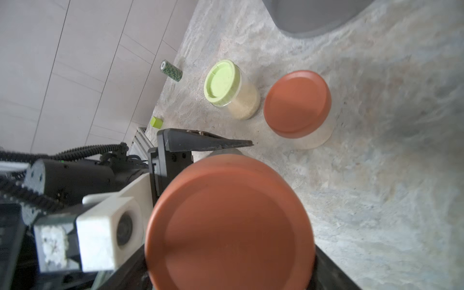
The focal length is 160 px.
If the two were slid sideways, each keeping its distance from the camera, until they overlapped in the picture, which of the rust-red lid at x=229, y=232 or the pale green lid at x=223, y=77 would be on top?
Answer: the rust-red lid
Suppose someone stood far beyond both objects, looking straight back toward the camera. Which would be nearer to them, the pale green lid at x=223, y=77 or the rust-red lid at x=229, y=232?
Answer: the pale green lid
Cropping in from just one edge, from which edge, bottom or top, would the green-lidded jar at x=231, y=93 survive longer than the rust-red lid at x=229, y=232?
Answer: bottom
